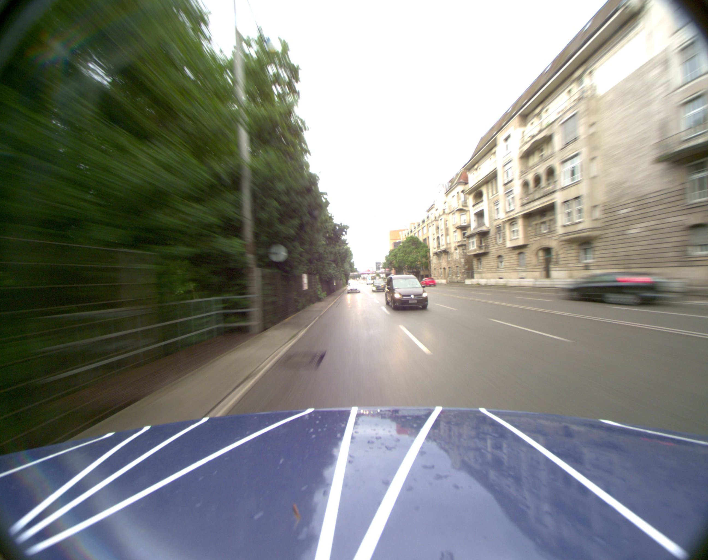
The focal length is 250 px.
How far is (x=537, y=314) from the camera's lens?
9.69m

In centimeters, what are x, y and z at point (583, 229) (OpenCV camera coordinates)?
(1831, -426, 1993)

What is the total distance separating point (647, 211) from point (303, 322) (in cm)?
2311

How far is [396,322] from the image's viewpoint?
960 cm

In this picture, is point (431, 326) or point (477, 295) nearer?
point (431, 326)

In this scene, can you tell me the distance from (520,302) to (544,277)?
1636 centimetres

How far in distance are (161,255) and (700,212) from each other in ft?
82.0

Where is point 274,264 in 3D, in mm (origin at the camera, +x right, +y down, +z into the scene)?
(-2741, -635, 8394)

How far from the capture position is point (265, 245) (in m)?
8.34

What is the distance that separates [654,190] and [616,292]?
11610 millimetres

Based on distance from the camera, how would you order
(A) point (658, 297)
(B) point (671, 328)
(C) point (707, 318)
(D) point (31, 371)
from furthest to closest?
(A) point (658, 297) > (C) point (707, 318) > (B) point (671, 328) > (D) point (31, 371)

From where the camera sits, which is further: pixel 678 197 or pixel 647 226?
pixel 647 226

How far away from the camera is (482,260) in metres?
38.5

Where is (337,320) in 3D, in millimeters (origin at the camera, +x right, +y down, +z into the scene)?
(-765, 1605, 10704)

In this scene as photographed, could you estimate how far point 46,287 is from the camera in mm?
3358

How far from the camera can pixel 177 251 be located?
524 cm

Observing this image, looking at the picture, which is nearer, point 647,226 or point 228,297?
point 228,297

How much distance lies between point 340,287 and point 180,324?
4060 centimetres

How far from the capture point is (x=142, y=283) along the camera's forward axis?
14.8ft

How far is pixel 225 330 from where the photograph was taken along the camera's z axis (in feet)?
28.6

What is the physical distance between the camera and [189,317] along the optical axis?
6.82 meters

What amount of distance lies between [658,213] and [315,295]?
22778mm

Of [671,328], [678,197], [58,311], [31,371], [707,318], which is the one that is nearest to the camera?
[31,371]
